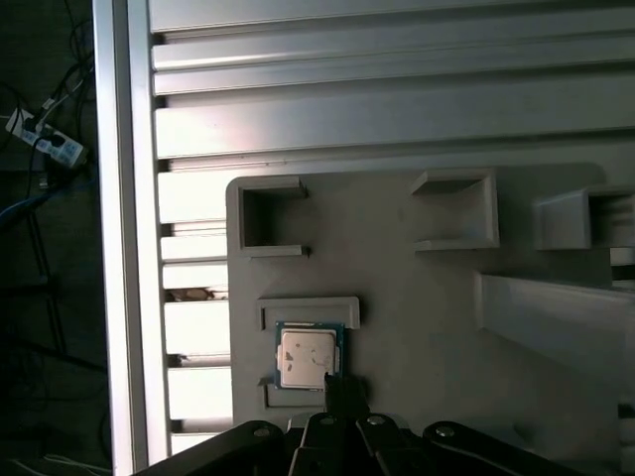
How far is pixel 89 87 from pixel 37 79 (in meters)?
0.160

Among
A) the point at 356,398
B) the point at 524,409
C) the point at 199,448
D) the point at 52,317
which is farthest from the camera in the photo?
the point at 52,317

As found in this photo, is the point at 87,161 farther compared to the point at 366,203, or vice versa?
the point at 87,161

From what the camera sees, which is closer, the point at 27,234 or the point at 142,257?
the point at 142,257

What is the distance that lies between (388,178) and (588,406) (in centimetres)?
17.1

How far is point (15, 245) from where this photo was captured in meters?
1.108

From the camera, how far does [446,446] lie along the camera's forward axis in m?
0.093

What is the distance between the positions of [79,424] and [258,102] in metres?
1.236

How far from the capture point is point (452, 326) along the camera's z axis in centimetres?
22.3

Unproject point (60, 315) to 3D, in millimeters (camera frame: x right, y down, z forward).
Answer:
(-737, 207, 1111)

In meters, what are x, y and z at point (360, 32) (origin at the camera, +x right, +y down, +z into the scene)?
(0.026, -0.128, 0.236)

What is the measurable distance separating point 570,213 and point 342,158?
0.406 ft

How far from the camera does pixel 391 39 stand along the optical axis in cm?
23.4

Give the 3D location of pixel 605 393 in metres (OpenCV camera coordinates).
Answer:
(0.163, 0.085, 0.219)

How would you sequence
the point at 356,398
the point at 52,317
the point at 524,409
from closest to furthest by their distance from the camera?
the point at 356,398, the point at 524,409, the point at 52,317

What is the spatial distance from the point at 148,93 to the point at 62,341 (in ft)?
3.719

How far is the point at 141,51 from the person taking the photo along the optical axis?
9.51 inches

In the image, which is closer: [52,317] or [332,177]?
[332,177]

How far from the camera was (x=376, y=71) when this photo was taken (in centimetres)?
23.5

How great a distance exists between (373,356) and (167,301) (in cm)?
12.9

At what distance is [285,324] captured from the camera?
0.217 m

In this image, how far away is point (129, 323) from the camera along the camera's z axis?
0.787ft

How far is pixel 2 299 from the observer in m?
1.108
